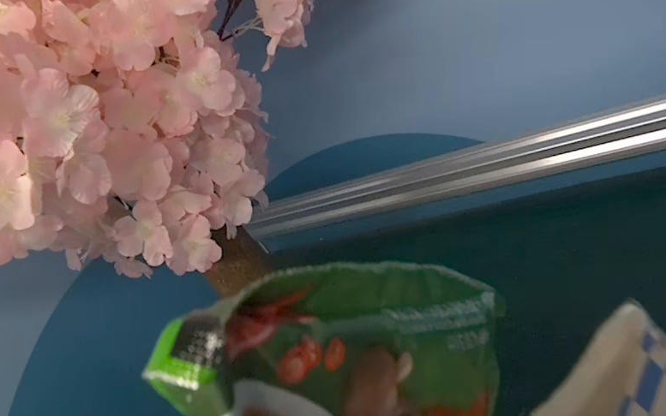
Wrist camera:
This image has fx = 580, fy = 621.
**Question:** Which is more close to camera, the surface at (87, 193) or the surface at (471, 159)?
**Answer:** The surface at (87, 193).

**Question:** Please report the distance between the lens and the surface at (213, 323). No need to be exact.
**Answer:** Roughly 8 cm.

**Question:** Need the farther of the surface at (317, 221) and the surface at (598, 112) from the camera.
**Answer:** The surface at (317, 221).

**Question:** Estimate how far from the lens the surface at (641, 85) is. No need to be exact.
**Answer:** Roughly 54 cm.

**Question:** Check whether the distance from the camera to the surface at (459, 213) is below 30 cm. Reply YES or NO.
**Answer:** NO.

